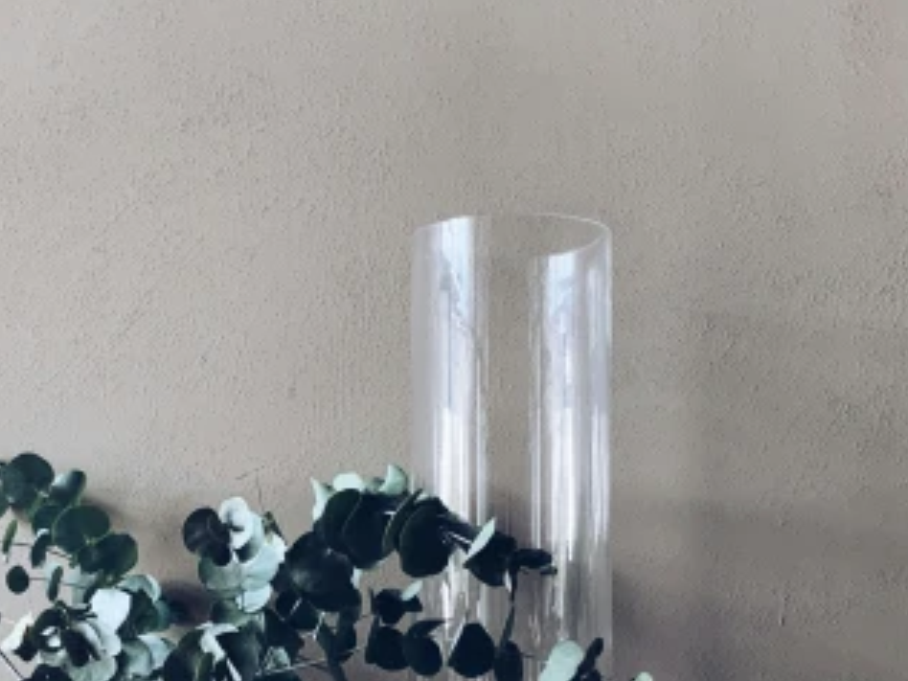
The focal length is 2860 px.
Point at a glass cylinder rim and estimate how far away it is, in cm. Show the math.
Location: (527, 231)
Endpoints: (420, 225), (610, 237)
Size in pixels = √((610 − 420)² + (237 − 225)²) = 190 px
Actual size ≈ 11.9 cm
Depth = focal length × actual size / size in pixels = 2860 × 11.9 / 190 = 179.1 cm
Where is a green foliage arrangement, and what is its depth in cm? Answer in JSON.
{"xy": [168, 676], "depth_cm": 173.4}
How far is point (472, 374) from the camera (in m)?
1.784
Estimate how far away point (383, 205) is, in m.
1.976
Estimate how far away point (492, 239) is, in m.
1.784
